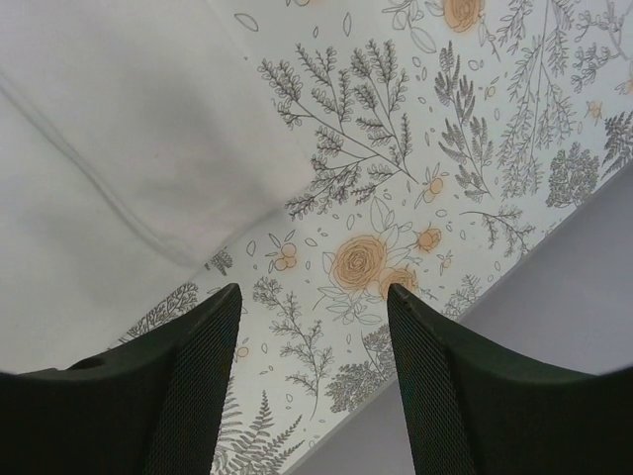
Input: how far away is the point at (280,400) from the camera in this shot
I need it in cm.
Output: roughly 27.2 cm
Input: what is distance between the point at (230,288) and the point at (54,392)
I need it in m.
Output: roughly 0.093 m
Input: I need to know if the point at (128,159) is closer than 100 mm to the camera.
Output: nope
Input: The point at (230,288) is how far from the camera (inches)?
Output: roughly 5.4 in
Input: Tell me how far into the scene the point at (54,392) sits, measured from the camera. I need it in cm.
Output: roughly 4.5 cm
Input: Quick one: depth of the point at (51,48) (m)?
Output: roughly 0.150 m
